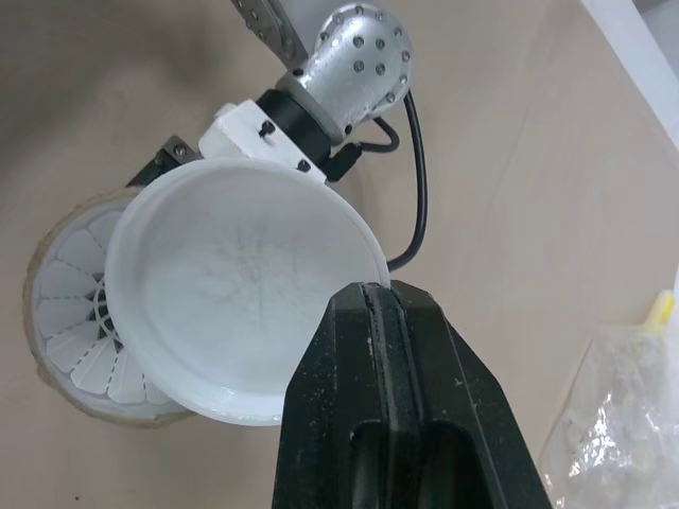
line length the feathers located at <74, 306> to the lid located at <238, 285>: 5 centimeters.
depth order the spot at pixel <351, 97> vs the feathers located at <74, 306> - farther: The spot at pixel <351, 97>.
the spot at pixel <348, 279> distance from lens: 11 centimeters.
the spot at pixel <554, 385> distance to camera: 44 centimeters.
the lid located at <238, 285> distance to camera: 11 centimeters.
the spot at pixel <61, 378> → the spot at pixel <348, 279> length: 8 centimeters.
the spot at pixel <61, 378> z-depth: 11 centimeters.
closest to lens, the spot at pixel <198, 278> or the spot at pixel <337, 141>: The spot at pixel <198, 278>.
